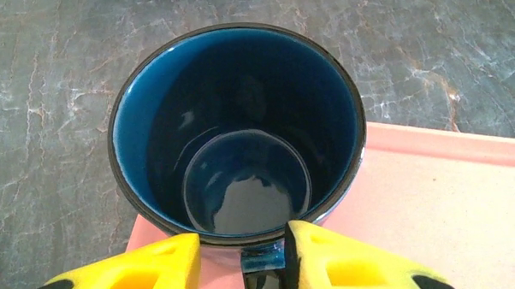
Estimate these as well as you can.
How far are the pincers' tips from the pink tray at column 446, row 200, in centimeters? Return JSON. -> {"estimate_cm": 14.0}
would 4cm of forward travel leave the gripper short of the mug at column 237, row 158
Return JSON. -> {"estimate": true}
